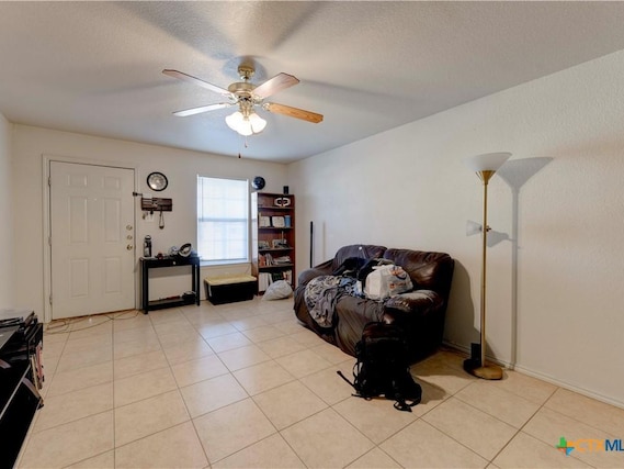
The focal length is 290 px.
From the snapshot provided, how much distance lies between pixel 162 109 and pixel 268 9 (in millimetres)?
1820

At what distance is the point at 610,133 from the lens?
2.13 metres

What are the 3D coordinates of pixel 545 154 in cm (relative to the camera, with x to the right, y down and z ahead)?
(187, -64, 241)

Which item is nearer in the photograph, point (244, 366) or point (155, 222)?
point (244, 366)

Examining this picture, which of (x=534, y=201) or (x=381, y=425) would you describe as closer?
(x=381, y=425)

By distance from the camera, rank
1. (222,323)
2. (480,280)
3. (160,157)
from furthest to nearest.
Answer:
(160,157)
(222,323)
(480,280)

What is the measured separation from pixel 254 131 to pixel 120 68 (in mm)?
1090

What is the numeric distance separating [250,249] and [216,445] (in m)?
3.71

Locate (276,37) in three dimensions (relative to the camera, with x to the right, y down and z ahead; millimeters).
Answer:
(-227, -1242, 1810)

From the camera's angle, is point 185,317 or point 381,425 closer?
point 381,425

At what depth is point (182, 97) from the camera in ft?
8.50

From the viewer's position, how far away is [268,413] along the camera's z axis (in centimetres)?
190

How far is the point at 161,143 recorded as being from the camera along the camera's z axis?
406 centimetres

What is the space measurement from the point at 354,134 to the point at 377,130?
12.1 inches

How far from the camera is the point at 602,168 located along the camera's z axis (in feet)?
7.09

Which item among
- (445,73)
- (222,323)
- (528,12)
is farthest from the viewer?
(222,323)

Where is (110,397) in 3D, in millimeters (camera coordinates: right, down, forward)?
(-1470, 1179, 2016)

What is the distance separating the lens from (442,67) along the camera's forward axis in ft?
7.34

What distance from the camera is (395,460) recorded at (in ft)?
5.09

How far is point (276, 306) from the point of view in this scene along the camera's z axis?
4.36m

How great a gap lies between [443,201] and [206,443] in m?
2.92

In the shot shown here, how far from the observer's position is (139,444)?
1.60 m

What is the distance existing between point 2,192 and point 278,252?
3711 mm
